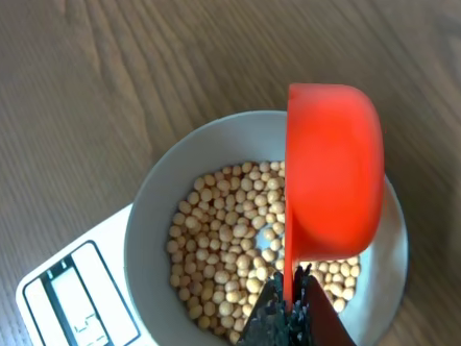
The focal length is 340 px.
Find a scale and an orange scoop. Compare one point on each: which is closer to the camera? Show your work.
Scale: at (89, 335), depth ≈ 19.6 cm
Orange scoop: at (334, 157), depth ≈ 9.4 cm
Compare the depths: 9.4 < 19.6
Closer to the camera: orange scoop
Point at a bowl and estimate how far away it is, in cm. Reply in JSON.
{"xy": [241, 137], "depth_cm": 17.0}
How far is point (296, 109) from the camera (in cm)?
10.0
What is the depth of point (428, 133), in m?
0.244
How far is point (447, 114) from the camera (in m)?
0.248
